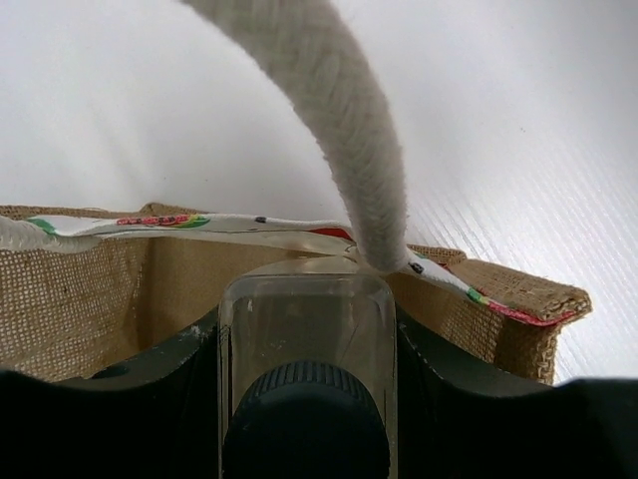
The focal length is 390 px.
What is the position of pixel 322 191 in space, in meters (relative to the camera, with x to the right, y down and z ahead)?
(0.002, -0.034, 0.257)

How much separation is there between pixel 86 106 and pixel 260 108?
13.2cm

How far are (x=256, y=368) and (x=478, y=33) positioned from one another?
24.7 centimetres

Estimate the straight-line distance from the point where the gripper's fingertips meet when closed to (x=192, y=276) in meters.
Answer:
0.140

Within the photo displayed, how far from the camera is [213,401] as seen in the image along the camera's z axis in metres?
0.097

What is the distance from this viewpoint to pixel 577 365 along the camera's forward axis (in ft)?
0.769

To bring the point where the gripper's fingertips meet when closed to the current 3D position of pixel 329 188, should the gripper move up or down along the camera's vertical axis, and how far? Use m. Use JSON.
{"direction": "up", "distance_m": 0.056}

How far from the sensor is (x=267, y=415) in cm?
8.4

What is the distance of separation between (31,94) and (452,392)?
35.4 centimetres

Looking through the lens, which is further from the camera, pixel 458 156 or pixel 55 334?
pixel 458 156

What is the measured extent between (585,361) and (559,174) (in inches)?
4.52

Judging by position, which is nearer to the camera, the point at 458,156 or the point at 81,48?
the point at 458,156

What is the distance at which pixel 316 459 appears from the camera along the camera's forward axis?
0.083 meters

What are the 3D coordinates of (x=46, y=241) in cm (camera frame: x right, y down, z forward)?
(-12.6, 0.0, 17.9)

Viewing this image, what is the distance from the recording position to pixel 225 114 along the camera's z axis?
0.267 meters

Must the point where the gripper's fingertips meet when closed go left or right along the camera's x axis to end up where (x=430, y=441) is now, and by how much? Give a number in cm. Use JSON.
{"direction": "right", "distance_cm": 2.5}

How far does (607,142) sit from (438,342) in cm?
21.7

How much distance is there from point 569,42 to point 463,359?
0.244 m

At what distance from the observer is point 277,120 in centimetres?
26.1

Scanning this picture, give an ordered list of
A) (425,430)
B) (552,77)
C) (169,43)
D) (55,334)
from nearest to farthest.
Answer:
(425,430), (55,334), (552,77), (169,43)

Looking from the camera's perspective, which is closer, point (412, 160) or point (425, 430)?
point (425, 430)

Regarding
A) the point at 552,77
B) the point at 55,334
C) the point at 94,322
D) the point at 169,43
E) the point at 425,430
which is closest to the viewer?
the point at 425,430

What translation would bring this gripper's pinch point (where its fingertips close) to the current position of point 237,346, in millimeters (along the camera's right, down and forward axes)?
(-18, 8, -42)

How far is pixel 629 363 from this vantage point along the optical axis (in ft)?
0.756

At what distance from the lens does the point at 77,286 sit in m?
0.202

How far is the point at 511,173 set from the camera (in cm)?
24.0

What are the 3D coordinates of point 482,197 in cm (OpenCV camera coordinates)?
(10.2, -2.9, 24.3)
